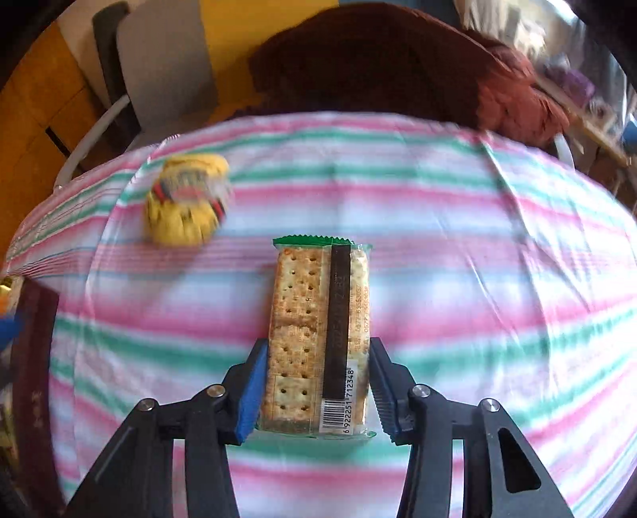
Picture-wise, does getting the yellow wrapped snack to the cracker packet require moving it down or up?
down
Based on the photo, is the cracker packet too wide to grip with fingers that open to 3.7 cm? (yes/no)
yes
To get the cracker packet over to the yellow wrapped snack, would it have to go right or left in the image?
left
